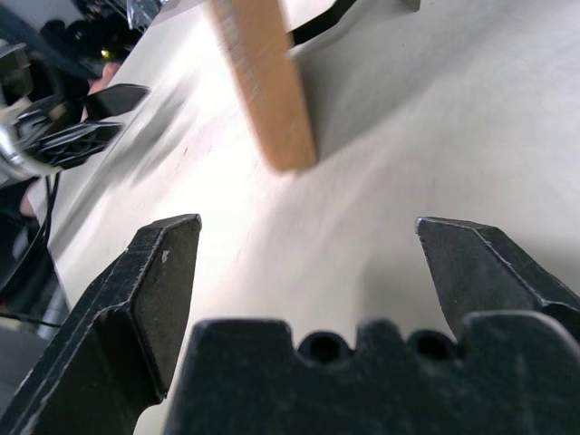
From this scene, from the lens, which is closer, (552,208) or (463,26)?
(552,208)

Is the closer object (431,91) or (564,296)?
(564,296)

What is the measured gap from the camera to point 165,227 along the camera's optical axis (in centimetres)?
8.0

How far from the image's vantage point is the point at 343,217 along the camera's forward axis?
0.508 feet

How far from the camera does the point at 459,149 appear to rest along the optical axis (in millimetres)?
137

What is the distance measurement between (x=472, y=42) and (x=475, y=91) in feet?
0.099

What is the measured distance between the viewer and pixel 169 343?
74 mm

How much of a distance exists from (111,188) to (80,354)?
12.87 inches

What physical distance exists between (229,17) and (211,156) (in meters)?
0.132

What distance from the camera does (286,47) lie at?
0.145 m

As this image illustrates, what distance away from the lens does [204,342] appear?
5.3cm

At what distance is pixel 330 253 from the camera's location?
14.9cm

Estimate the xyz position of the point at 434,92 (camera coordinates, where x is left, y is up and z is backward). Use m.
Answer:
(-0.066, 0.055, -0.157)

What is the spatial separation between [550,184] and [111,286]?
0.125 metres

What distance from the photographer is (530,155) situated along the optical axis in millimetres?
119

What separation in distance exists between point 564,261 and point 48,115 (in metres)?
0.341

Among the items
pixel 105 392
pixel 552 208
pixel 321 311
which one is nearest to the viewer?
pixel 105 392

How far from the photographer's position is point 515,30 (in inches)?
5.73

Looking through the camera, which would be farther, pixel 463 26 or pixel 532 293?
pixel 463 26

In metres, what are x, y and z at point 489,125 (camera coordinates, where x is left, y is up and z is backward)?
(-0.077, 0.035, -0.133)

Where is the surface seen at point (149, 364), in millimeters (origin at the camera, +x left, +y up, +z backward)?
(25, -27, -66)

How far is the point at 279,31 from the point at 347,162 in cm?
6.4

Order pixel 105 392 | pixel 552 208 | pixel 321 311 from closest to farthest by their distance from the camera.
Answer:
1. pixel 105 392
2. pixel 552 208
3. pixel 321 311
